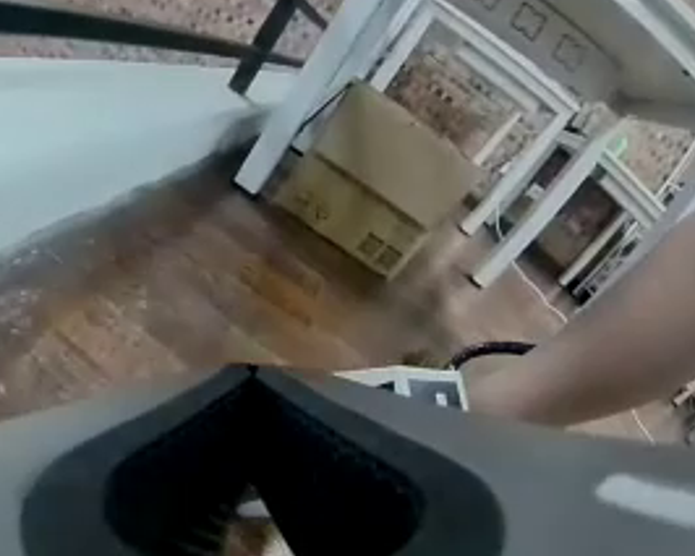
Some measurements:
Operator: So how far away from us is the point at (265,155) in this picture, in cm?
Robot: 70.4 cm.
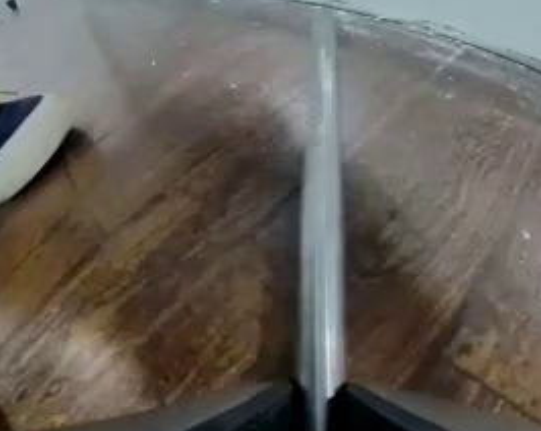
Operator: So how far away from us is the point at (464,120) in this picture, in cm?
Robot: 17.5 cm.
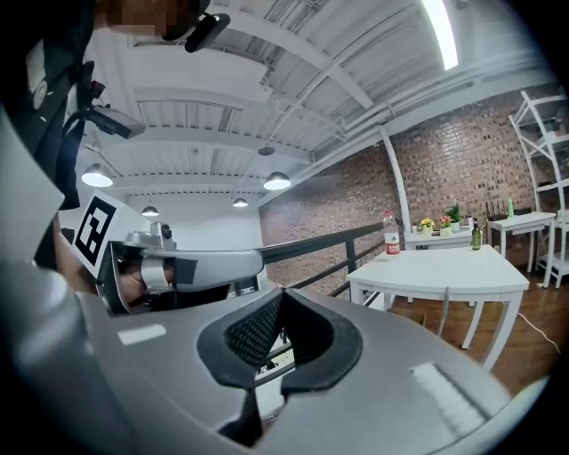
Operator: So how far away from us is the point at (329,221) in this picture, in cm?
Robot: 297.5 cm.
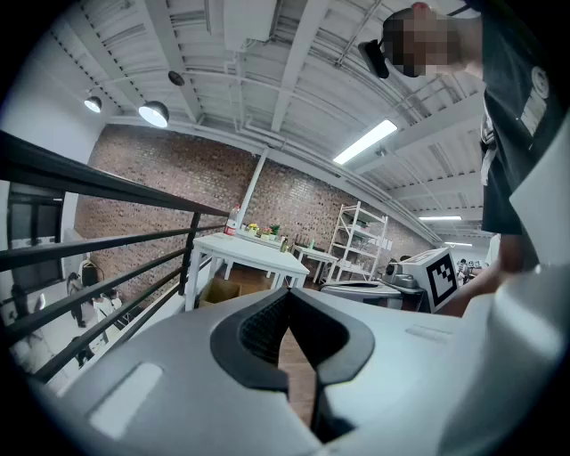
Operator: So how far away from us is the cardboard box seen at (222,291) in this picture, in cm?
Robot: 121.4 cm.
